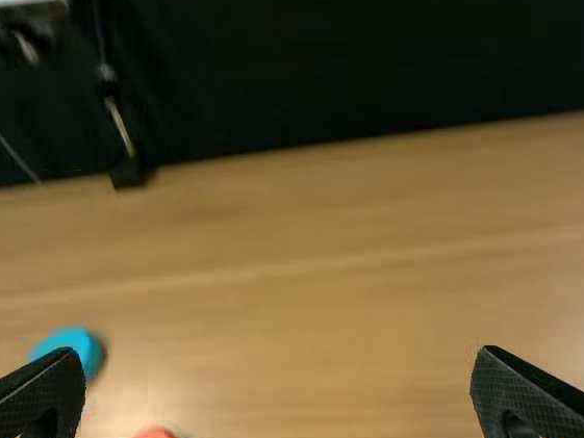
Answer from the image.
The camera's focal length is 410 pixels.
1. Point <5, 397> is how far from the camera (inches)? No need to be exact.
3
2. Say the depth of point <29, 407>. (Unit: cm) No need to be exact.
7
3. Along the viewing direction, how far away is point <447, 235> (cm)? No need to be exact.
44
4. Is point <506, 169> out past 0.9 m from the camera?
no
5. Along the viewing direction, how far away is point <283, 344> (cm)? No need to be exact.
36
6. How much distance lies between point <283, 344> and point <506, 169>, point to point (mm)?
365
